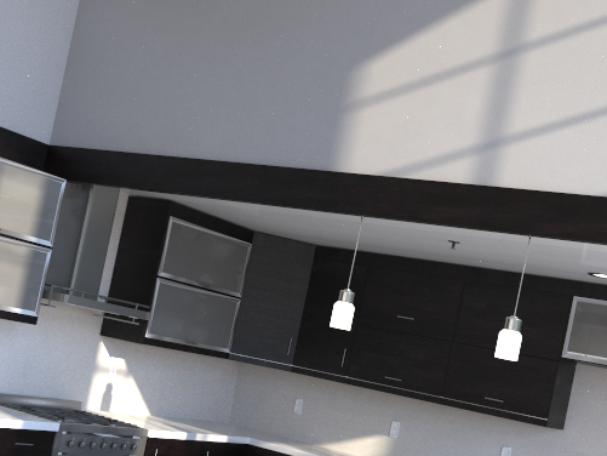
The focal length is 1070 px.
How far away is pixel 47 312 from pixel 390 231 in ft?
6.93

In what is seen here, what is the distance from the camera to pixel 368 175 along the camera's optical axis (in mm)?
5094

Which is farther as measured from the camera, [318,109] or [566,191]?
[318,109]

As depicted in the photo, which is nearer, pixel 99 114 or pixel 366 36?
pixel 366 36

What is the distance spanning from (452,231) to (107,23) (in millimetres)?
2318

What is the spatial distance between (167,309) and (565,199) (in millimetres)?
3040

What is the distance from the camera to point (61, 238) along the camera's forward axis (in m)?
6.28

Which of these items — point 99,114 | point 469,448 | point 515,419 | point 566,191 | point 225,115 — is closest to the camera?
point 566,191

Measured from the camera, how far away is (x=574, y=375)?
6752 millimetres

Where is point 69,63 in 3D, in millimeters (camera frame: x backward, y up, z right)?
(-6349, 941, -1352)

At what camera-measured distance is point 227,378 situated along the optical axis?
800 cm

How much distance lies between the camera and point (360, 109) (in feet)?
17.2

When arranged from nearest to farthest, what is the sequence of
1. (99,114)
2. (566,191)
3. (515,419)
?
1. (566,191)
2. (99,114)
3. (515,419)

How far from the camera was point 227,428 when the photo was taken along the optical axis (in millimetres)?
7482

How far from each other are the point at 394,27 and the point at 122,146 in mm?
1699

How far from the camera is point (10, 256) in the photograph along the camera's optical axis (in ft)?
18.7

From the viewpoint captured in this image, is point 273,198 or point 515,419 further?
point 515,419

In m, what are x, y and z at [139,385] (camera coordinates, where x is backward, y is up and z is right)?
(-7.18, -1.06, -1.10)

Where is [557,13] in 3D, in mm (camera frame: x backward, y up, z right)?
(-4795, 925, 1109)

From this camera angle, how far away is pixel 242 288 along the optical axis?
7.43 m

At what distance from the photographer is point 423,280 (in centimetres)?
708

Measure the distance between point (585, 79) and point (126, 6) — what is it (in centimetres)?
275

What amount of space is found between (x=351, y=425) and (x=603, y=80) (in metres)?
3.64
